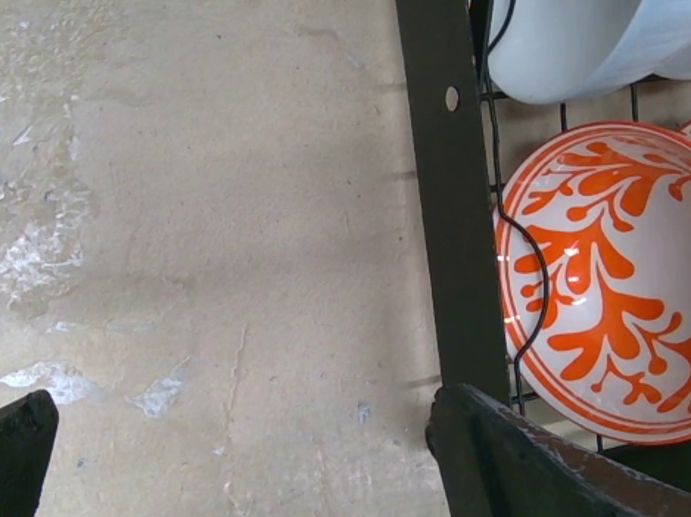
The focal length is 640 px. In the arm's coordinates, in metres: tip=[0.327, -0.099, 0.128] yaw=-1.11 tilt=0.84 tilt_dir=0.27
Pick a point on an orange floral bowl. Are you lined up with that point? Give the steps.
Orange floral bowl: pixel (653, 224)
Going straight down, the gripper lands at: (208, 349)
Gap right in the image ≈ 0.171 m
Gap up in the image ≈ 0.051 m
Image right, in the arm's axes = (cos(yaw), sin(yaw)) = (cos(-1.11), sin(-1.11)) = (0.445, -0.896)
Image up, in the arm's axes = (-sin(yaw), cos(yaw)) = (0.896, 0.445)
Move = gap right · image right + gap up · image up = 0.171 · (0.445, -0.896) + 0.051 · (0.896, 0.445) = (0.122, -0.131) m
New position = tip + move = (0.327, -0.099) + (0.122, -0.131) = (0.449, -0.230) m
Length of the move = √(0.122² + (-0.131)²) = 0.179 m
Lined up (within 0.02 m)? 0.179 ≥ 0.02, so no
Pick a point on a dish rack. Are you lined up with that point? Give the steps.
Dish rack: pixel (472, 124)
Going straight down, the gripper lands at: (208, 349)
Gap right in the image ≈ 0.078 m
Gap up in the image ≈ 0.080 m
Image right, in the arm's axes = (cos(yaw), sin(yaw)) = (cos(-1.11), sin(-1.11)) = (0.445, -0.896)
Image up, in the arm's axes = (-sin(yaw), cos(yaw)) = (0.896, 0.445)
Move = gap right · image right + gap up · image up = 0.078 · (0.445, -0.896) + 0.080 · (0.896, 0.445) = (0.106, -0.034) m
New position = tip + move = (0.327, -0.099) + (0.106, -0.034) = (0.433, -0.133) m
Length of the move = √(0.106² + (-0.034)²) = 0.111 m
Lined up (within 0.02 m)? 0.111 ≥ 0.02, so no
